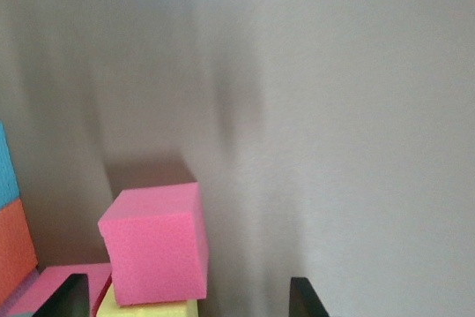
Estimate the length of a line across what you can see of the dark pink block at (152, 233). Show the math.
True size ≈ 7.9 cm
Opposite edges: (148, 188), (160, 302)
Size in the image = √((160 − 148)² + (302 − 188)²) = 115 px
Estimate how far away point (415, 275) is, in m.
0.274
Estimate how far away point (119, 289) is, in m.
0.210
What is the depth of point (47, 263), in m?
0.280
